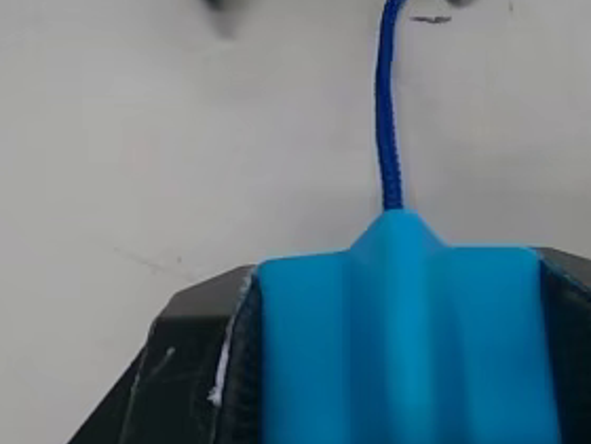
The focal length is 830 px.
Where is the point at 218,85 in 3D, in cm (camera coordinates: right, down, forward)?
(-1.2, -2.1, 12.7)

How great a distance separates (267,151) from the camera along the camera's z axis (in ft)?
0.400

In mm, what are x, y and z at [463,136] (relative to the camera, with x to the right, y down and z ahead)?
(25, -13, 121)

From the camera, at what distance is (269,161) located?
121 millimetres

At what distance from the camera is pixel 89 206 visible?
0.120 meters

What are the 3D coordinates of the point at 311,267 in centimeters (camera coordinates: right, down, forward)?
(0.2, 0.5, 9.1)

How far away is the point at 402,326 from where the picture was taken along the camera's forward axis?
0.079 metres

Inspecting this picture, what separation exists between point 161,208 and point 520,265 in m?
0.054

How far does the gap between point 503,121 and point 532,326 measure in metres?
0.046

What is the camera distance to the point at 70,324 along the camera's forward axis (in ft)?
0.369

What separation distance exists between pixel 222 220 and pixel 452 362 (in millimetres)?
48

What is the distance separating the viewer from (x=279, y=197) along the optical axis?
0.388 ft

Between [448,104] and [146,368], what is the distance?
0.226ft

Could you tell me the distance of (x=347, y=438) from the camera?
8.0cm

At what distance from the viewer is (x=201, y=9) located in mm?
134

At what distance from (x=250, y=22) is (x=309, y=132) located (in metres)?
0.023

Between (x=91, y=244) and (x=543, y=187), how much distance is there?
6.4cm

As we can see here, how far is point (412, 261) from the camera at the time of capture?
0.083 meters
